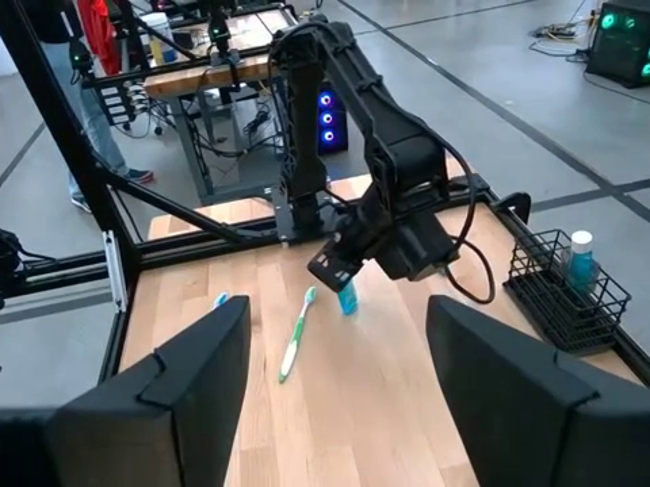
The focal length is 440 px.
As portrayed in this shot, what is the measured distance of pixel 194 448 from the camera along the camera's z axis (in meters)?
0.065

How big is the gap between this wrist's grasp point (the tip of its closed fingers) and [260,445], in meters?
0.522

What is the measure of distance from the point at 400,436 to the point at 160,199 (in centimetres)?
55.5

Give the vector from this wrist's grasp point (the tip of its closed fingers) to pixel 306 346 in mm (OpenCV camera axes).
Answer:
(-34, 142, 569)

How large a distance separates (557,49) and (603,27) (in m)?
0.684

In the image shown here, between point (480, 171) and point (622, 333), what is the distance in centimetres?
210.4

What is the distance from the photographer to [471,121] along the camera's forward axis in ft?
10.217

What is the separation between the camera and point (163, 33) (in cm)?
188.2

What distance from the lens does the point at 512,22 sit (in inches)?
187.02

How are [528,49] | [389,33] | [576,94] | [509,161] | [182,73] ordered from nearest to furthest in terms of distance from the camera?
[182,73] → [509,161] → [576,94] → [528,49] → [389,33]

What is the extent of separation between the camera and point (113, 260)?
78.5 centimetres

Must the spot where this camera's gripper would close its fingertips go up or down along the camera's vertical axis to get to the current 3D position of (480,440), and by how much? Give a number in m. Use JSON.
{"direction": "down", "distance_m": 0.020}

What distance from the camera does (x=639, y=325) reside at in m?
1.665

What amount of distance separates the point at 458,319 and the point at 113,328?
0.777 meters

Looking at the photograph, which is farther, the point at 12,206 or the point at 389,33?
the point at 389,33

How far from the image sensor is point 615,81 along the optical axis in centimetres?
333.6

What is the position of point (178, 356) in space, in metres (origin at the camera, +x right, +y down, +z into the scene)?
(-0.024, 0.018, 0.070)

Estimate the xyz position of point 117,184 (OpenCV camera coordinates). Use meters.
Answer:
(-0.362, -0.103, 0.743)

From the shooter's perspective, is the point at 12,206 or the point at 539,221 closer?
the point at 539,221

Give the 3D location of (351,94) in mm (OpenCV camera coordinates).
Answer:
(29, -169, 496)

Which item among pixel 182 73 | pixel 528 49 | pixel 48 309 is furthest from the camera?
pixel 528 49

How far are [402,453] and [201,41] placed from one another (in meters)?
2.060

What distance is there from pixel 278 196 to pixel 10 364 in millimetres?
1616

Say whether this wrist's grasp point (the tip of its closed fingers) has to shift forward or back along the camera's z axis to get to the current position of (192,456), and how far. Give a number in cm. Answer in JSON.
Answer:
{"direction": "back", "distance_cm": 4.5}

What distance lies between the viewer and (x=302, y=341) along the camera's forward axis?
27.03 inches

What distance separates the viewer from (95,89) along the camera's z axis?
186.7cm

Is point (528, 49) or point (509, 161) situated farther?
point (528, 49)
